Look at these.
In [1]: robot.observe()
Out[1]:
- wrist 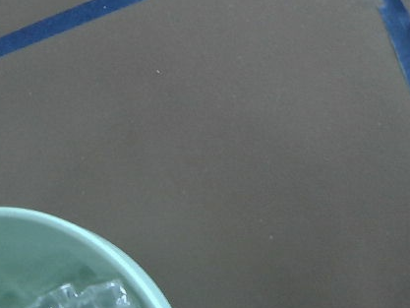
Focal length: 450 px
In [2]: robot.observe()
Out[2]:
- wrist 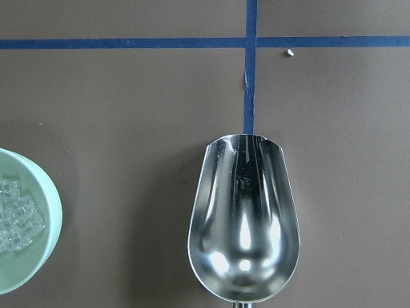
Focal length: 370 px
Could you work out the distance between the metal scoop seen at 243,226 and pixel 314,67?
They're about 0.166 m apart.
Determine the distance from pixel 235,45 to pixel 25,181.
Straight line: 0.256 m.
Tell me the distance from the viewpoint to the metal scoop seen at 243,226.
It's roughly 0.340 m from the lens.
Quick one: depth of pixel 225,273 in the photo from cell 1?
I'd say 0.186 m.
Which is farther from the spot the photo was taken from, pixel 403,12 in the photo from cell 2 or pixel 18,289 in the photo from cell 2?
Pixel 18,289 in the photo from cell 2 is further away.
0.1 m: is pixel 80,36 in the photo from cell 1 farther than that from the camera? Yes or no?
Yes
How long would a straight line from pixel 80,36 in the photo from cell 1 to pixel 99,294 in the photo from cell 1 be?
Roughly 0.117 m.
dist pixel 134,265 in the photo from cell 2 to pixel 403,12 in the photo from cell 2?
It comes to 0.359 m.
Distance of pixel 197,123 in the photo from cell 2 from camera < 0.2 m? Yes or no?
No
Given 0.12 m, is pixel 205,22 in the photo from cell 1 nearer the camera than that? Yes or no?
No
